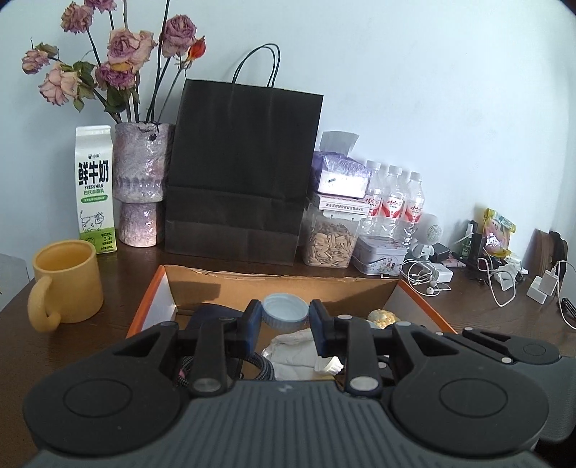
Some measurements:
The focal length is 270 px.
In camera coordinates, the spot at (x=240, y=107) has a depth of 43.2 centimetres.
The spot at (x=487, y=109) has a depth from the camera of 58.9 centimetres.
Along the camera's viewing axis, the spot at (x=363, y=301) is 37.4 centimetres out.
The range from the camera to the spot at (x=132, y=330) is 18.6 centimetres.
